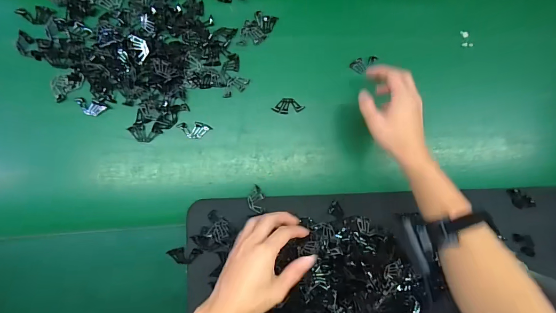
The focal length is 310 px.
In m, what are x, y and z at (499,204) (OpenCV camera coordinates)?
(0.381, 0.082, 0.541)

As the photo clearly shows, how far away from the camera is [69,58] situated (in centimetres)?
47.2

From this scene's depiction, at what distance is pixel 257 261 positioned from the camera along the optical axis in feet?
1.182

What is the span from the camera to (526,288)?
11.94 inches

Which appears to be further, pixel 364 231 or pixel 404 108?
pixel 364 231

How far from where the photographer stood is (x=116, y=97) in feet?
1.583

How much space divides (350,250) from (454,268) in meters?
0.154

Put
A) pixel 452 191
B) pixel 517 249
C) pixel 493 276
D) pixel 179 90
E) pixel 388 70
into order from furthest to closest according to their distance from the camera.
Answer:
1. pixel 517 249
2. pixel 179 90
3. pixel 388 70
4. pixel 452 191
5. pixel 493 276

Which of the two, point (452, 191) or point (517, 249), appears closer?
point (452, 191)

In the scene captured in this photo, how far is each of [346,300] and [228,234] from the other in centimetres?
20.4

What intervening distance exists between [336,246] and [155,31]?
43.3 centimetres

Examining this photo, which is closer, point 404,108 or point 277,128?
point 404,108

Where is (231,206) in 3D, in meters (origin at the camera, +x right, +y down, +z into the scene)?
(-0.073, 0.078, 0.489)

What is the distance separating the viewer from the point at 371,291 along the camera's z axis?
1.570 feet

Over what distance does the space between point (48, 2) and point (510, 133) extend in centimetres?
79.0

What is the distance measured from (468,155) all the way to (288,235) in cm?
35.9

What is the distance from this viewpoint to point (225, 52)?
503 millimetres

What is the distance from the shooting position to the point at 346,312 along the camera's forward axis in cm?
47.4

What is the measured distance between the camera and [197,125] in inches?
19.51

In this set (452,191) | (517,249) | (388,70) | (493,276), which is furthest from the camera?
(517,249)

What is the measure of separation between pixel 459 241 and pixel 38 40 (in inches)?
25.01

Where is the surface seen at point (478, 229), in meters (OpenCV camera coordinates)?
(0.224, 0.082, 0.351)

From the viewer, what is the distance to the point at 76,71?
0.472 meters
